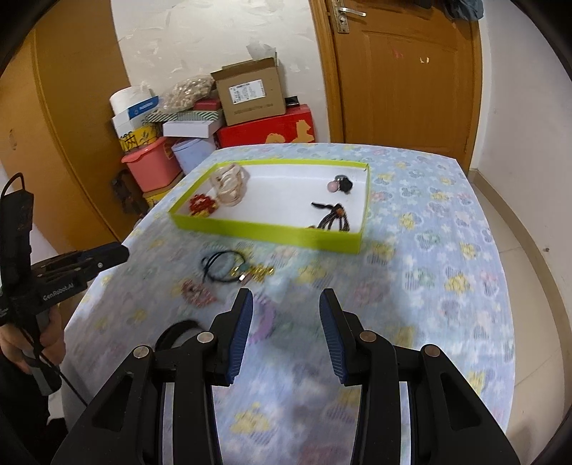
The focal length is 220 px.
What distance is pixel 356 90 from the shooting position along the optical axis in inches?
30.36

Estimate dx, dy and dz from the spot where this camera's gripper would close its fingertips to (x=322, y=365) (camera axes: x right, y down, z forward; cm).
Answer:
(3.0, 6.7, 2.9)

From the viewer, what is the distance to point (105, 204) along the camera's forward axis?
2.233 feet

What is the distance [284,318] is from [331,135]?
0.999m

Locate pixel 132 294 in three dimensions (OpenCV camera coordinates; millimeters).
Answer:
(-212, 75, 244)

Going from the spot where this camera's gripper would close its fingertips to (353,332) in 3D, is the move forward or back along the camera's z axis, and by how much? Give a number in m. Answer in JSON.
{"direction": "back", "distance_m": 0.047}

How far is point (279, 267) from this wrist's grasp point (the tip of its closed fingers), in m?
0.109

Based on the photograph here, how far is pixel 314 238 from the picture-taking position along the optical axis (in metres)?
0.232

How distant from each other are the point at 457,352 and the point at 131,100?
3.951ft

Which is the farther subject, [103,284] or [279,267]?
[103,284]

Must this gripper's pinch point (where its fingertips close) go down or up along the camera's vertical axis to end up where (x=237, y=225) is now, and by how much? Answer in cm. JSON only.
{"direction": "up", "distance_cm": 5.4}

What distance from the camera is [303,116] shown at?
0.774m

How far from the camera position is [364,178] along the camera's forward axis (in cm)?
31.2

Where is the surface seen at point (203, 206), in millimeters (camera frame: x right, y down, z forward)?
(-129, -53, 329)

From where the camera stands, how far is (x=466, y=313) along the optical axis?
152 millimetres

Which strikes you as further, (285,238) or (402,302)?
(285,238)

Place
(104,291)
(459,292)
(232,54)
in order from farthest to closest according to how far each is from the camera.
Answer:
1. (232,54)
2. (104,291)
3. (459,292)

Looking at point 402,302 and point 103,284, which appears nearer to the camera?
point 402,302

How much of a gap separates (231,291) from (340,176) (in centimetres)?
21.9

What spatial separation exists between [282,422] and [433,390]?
0.136m

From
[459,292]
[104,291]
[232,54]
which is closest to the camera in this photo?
[459,292]

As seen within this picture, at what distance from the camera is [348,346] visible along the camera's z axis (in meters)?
0.074

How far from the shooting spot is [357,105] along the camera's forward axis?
82.5 centimetres

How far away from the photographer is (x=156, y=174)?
0.812 meters

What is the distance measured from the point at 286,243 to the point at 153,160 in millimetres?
826

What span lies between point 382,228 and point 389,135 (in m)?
0.930

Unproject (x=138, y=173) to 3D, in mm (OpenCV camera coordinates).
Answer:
(-654, -295, 789)
